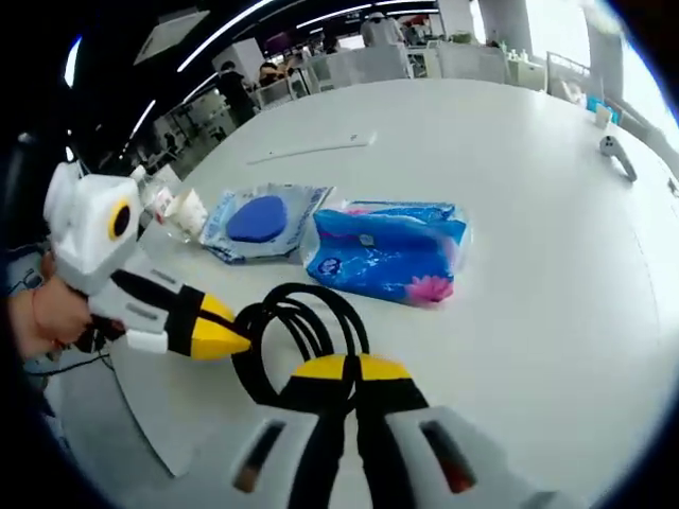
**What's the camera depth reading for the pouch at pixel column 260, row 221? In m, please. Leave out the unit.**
0.275

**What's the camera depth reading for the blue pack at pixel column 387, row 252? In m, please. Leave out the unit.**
0.194

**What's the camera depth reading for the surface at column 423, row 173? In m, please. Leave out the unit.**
0.263

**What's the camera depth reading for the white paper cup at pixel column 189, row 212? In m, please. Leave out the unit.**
0.273

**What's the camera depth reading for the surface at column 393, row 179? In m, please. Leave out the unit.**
0.270

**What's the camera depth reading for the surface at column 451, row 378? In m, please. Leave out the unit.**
0.130

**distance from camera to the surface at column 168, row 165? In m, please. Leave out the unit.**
1.418

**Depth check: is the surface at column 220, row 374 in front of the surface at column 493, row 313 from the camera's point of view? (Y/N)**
N.

